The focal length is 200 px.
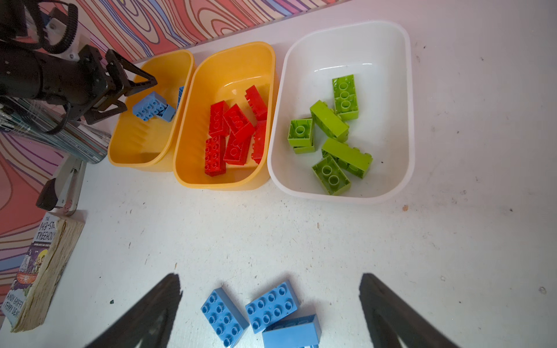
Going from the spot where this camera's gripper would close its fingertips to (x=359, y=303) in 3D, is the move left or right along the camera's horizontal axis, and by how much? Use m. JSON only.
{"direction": "right", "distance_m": 0.110}

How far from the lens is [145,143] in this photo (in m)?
0.45

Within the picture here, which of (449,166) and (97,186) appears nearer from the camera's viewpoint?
(449,166)

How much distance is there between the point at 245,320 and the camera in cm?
26.8

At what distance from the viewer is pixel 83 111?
0.997 feet

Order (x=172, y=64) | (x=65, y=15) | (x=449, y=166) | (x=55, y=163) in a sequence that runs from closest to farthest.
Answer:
(x=449, y=166)
(x=65, y=15)
(x=172, y=64)
(x=55, y=163)

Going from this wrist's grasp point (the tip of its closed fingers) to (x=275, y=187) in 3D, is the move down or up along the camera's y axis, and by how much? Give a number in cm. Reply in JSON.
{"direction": "up", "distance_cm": 2.8}

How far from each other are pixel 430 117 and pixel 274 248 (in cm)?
27.9

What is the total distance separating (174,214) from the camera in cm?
36.6

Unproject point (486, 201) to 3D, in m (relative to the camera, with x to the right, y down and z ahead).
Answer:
(0.250, 0.031, 0.223)

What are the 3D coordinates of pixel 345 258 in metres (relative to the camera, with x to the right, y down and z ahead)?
(0.100, 0.104, 0.252)

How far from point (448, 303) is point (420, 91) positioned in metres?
0.26

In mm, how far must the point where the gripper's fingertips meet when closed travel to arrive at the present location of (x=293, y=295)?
184

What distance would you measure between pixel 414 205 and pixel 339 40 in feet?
0.82

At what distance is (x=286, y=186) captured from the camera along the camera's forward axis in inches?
9.56

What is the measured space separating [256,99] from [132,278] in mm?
373

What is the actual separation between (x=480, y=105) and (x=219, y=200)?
394mm

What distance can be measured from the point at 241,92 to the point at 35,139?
0.43 metres

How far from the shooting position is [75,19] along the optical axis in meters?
0.27

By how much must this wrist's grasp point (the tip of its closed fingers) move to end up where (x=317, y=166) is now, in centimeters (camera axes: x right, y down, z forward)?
(7.1, -5.9, 18.3)

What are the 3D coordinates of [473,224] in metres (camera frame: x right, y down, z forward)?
(0.232, 0.055, 0.220)

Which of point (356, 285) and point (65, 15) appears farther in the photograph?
point (65, 15)

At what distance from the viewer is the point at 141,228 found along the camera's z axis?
382 mm

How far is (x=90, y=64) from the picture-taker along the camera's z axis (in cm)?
29.0

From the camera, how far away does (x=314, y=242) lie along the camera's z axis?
0.27 metres

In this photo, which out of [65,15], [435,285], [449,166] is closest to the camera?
[435,285]
